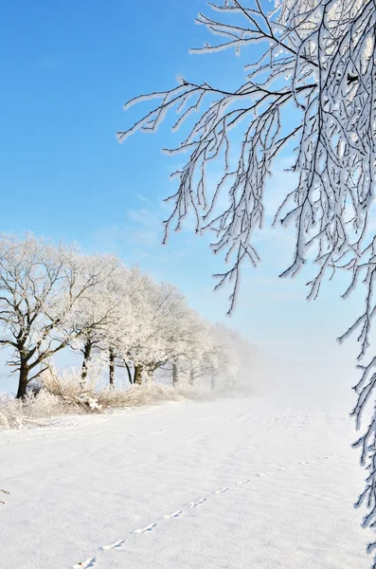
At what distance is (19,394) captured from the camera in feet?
48.2

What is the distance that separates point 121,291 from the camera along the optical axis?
24641 mm

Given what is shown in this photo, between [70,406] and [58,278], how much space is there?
501 cm

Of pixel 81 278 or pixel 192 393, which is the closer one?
pixel 81 278

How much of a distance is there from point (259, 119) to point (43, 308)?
14186mm

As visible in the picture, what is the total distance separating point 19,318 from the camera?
14.8 metres

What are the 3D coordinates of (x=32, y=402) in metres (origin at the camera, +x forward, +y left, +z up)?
(12.94, 4.86, -3.69)

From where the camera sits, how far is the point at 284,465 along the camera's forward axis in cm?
546

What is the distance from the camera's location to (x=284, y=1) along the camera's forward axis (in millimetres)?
2990

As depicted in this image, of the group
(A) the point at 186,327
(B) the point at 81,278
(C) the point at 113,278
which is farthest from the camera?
(A) the point at 186,327

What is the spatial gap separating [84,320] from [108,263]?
5116 mm

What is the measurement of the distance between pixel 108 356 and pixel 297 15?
21.2 m

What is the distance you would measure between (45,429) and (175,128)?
9.71 m

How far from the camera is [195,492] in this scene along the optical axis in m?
4.05

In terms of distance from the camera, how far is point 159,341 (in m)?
24.2

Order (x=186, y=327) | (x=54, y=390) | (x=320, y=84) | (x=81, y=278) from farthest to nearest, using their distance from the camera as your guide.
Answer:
(x=186, y=327) > (x=81, y=278) > (x=54, y=390) > (x=320, y=84)

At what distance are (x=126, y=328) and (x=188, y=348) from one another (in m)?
10.4

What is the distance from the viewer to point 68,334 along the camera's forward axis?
15.7 m

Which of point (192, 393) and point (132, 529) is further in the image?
point (192, 393)

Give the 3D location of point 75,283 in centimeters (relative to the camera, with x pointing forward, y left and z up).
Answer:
(1723, 470, 6)

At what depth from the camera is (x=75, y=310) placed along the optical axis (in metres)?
17.1

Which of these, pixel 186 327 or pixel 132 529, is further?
pixel 186 327

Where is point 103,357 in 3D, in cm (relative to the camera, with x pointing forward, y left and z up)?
(1800, 367, -320)
